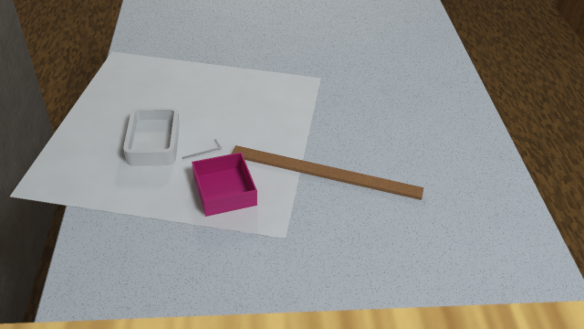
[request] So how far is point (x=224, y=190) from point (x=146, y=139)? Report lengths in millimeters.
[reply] 160mm
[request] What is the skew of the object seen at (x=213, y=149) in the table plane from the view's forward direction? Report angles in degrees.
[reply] 63 deg
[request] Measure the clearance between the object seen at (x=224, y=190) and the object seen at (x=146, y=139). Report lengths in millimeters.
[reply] 41mm
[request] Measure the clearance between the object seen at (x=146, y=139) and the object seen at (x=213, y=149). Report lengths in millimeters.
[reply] 9mm
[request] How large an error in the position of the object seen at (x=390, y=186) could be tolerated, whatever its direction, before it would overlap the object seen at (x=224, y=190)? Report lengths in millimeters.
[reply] 15mm
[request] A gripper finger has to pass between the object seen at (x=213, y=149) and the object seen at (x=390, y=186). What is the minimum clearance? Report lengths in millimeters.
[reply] 19mm
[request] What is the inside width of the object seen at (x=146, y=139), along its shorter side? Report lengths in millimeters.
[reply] 59mm
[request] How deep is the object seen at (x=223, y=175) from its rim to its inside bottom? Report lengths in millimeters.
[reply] 27mm
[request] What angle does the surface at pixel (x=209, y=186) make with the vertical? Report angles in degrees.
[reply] 90 deg
